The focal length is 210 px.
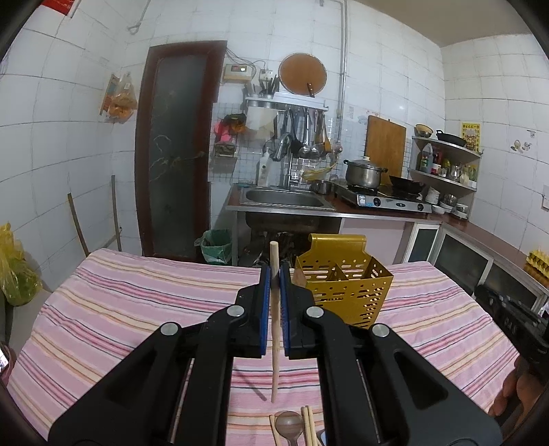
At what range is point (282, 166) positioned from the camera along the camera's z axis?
1.502m

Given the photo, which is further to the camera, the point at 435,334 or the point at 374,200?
the point at 374,200

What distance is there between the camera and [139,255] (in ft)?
5.352

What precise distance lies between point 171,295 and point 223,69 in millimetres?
1532

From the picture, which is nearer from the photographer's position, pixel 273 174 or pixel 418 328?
pixel 418 328

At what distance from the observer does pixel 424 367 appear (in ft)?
0.130

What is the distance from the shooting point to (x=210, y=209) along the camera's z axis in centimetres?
158.1

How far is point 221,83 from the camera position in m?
1.277

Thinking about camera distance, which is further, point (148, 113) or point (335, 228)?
point (148, 113)

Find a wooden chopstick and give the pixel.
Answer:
(274,343)

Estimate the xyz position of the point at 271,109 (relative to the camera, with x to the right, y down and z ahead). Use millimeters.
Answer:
(-20, -736, 1297)

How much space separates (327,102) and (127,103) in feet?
5.036

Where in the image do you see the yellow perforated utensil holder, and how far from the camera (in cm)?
[343, 284], 27.9 cm

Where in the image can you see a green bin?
(215,245)

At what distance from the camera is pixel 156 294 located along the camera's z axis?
0.356 metres

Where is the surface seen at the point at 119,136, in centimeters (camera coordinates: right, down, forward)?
(-124.6, -66.2, 127.8)

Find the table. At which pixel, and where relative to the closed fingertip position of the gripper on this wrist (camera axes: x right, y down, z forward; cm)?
(120, 302), offset (-29.6, 12.6, 17.4)

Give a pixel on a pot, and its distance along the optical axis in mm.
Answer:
(363, 171), 1224 mm

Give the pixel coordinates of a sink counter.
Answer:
(284, 202)

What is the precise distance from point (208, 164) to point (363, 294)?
1432 mm

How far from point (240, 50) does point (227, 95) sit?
0.388m

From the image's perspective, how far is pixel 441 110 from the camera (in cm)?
152.3

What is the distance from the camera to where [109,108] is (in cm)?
105.5
